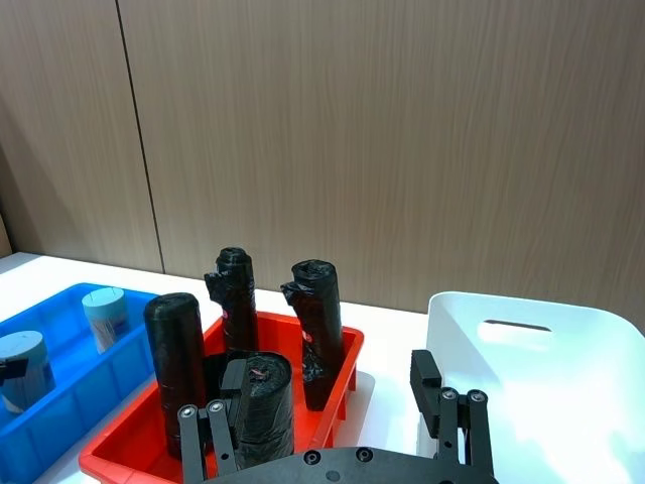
How far is it from the spot at pixel x=86, y=379 over to the spot at pixel x=211, y=82? I need it in m.
=> 0.436
Give me the range from the camera to the spot at pixel x=134, y=67. I need it in m.
=> 0.620
I need to know: is the spot at pixel x=86, y=379 nearer the camera than the spot at pixel x=118, y=121 is?
=> yes
The spot at pixel x=205, y=133 — depth? I need it in m.
=> 0.629
